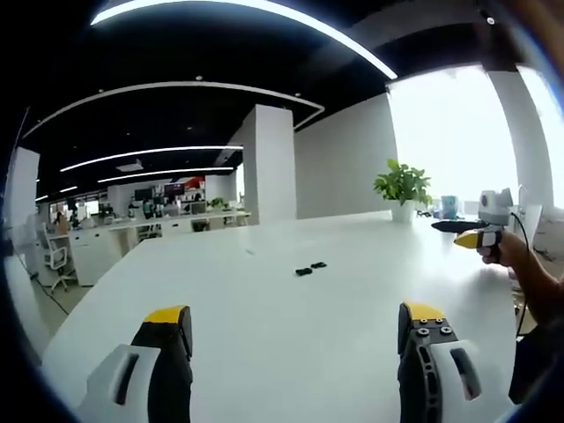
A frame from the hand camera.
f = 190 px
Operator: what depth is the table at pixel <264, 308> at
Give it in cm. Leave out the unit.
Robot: 23.9
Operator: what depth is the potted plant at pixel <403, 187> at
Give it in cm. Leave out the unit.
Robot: 87.8
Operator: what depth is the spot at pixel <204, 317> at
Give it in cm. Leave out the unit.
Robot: 20.9
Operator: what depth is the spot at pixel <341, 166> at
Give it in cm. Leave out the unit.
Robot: 273.8
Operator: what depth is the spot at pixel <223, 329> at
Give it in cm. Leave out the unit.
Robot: 19.0
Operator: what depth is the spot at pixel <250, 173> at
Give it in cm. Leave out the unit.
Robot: 258.4
